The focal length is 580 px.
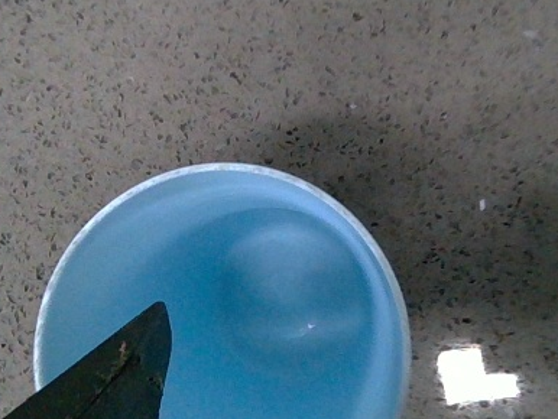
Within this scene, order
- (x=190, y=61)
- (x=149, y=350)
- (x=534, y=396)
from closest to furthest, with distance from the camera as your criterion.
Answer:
(x=149, y=350)
(x=534, y=396)
(x=190, y=61)

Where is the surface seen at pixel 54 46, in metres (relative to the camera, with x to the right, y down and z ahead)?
(-0.077, -0.056, 0.206)

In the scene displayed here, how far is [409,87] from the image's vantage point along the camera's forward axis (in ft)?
0.602

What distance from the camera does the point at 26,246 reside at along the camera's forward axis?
0.671ft

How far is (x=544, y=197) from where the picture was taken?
0.174 meters

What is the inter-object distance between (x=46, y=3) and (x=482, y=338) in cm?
18.6

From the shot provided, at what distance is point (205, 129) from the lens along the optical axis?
7.68 inches

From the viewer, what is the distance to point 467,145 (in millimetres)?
179

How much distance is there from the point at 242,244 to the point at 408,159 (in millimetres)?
60

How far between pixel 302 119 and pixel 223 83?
3.0cm

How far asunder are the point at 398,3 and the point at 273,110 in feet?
0.179

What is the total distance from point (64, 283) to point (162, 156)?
8.6cm

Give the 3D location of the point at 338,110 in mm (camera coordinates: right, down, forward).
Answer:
(20, -33, 187)

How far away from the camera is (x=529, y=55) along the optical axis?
0.177 meters

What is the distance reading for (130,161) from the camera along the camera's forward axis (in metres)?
0.199

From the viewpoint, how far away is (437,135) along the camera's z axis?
181mm

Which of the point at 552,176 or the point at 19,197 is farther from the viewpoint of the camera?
the point at 19,197

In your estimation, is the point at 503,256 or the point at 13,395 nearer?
the point at 503,256

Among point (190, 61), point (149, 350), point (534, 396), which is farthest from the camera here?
point (190, 61)

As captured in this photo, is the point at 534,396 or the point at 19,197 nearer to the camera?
the point at 534,396

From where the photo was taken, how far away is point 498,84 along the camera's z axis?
0.584 ft

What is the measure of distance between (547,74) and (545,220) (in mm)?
47

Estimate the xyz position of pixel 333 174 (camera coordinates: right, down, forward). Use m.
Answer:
(0.018, -0.012, 0.187)
